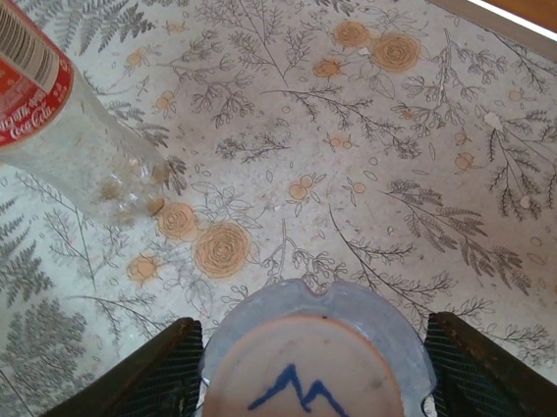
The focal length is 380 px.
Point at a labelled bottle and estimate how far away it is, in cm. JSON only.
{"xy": [54, 131], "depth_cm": 17.0}
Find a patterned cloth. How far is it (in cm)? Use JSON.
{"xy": [351, 134], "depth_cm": 28.1}
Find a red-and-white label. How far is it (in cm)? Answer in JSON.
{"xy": [32, 73], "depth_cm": 15.0}
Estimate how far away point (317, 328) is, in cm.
7.8
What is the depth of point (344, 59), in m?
0.31
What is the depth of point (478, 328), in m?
0.23
